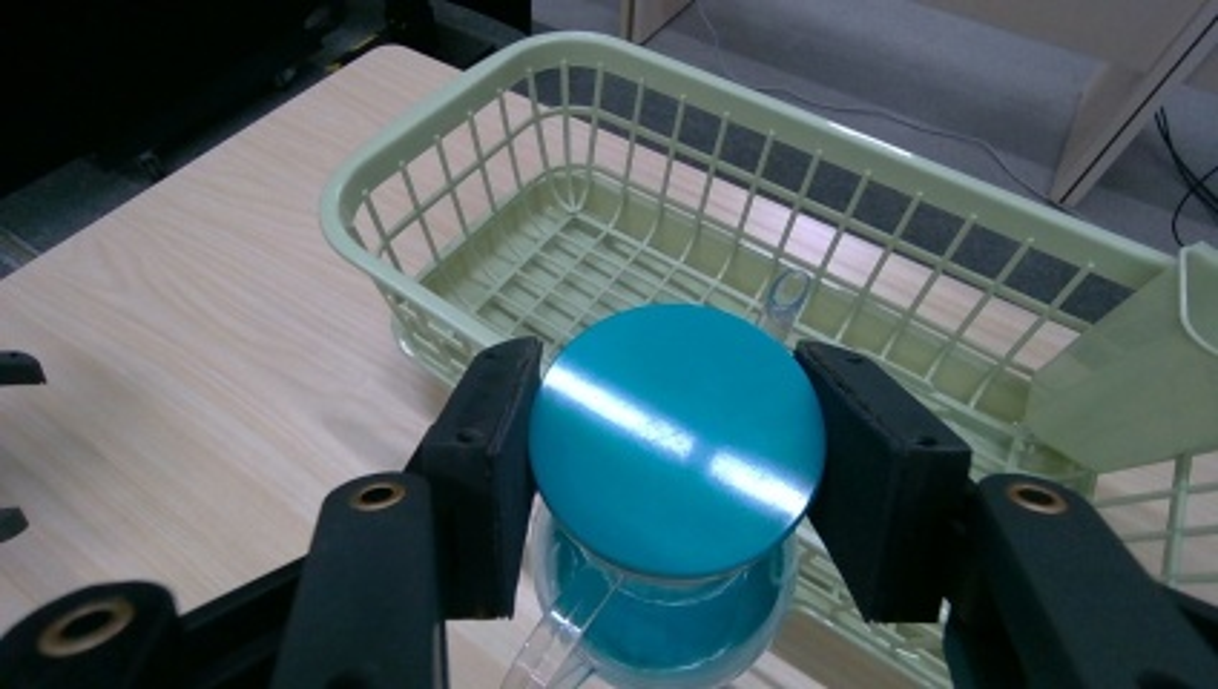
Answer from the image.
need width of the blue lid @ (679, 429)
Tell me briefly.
It's about 1.5 in across.

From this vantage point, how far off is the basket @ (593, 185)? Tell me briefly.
18.1 in from the camera.

